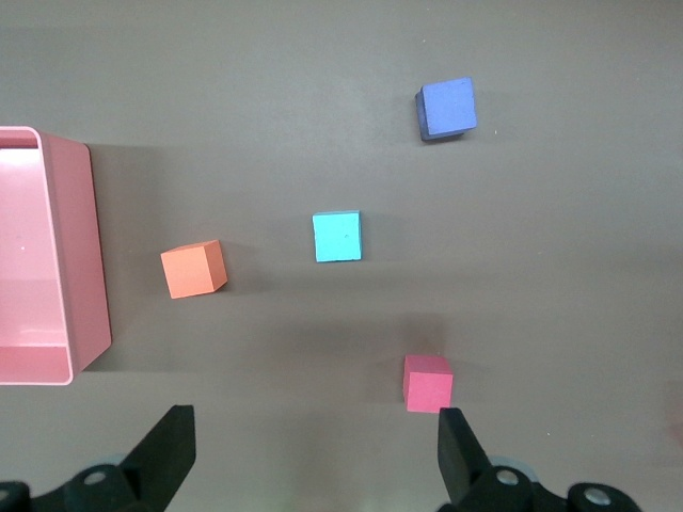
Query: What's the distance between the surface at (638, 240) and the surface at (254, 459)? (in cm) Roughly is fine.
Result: 66 cm
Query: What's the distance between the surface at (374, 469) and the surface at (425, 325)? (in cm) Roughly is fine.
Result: 25 cm
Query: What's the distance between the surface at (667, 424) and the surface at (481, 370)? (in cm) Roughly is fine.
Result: 30 cm
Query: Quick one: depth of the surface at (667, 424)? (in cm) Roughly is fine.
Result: 62 cm
